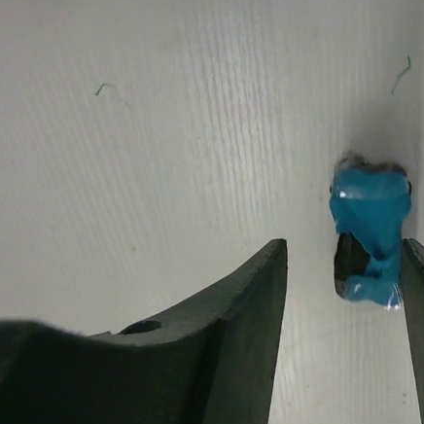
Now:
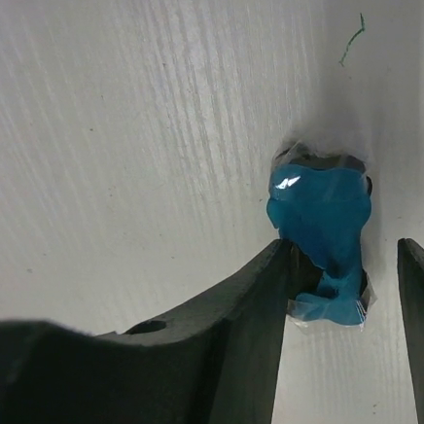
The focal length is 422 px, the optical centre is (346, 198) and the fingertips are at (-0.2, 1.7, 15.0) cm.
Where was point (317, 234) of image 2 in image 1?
[367, 225]
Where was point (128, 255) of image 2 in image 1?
[212, 240]
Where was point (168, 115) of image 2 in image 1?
[257, 128]
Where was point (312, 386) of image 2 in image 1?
[351, 368]
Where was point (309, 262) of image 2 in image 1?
[361, 248]
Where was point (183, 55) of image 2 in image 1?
[273, 84]
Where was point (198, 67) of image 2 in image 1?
[284, 93]
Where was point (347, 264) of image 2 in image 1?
[390, 250]
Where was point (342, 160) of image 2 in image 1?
[390, 167]
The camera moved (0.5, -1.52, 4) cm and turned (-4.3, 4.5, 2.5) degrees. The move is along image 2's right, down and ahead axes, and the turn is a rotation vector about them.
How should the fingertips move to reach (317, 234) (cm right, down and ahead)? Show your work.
In image 1: (367, 225)
Lens distortion: small
Corrected for the turn = (367, 225) rotated by (4.3, -4.5, -2.5) degrees = (334, 193)
Disparity in y = 193 - 234 = -41 px
Pixels from centre = 193 - 198 = -5 px
Depth = (focal length · move down - pixels from centre · move ahead) / disparity = (422 · (-1.52) - (-5) · 4) / (-41) = (-641.44 - (-20)) / (-41) = -621.44 / (-41) = 15.2 cm
Right of the camera = (x - centre x) · depth / focal length = (317 - 346) · 15.2 / 422 = -1.0 cm
Down from the camera = (y - centre y) · depth / focal length = (234 - 198) · 15.2 / 422 = 1.3 cm
From the fingertips = (right, down, depth) - fingertips = (-1.0, 1.3, 15.2) - (-0.2, 1.7, 15.0) = (-0.8, -0.4, 0.2) cm
If I closed now, would that point be between the fingertips? yes
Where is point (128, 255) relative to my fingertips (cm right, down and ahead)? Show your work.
In image 1: (212, 240)
Lens distortion: small
Corrected for the turn = (212, 240) rotated by (4.3, -4.5, -2.5) degrees = (177, 216)
Disparity in x = 177 - 128 = 49 px
Pixels from centre = 177 - 346 = -169 px
Depth = (focal length · move right - pixels from centre · move ahead) / disparity = (422 · 0.5 - (-169) · 4) / 49 = (211 - (-676)) / 49 = 887 / 49 = 18.1 cm
Right of the camera = (x - centre x) · depth / focal length = (128 - 346) · 18.1 / 422 = -9.4 cm
Down from the camera = (y - centre y) · depth / focal length = (255 - 198) · 18.1 / 422 = 2.4 cm
From the fingertips = (right, down, depth) - fingertips = (-9.4, 2.4, 18.1) - (-0.2, 1.7, 15.0) = (-9.2, 0.7, 3.1) cm
If I closed now, would that point be between the fingertips? no
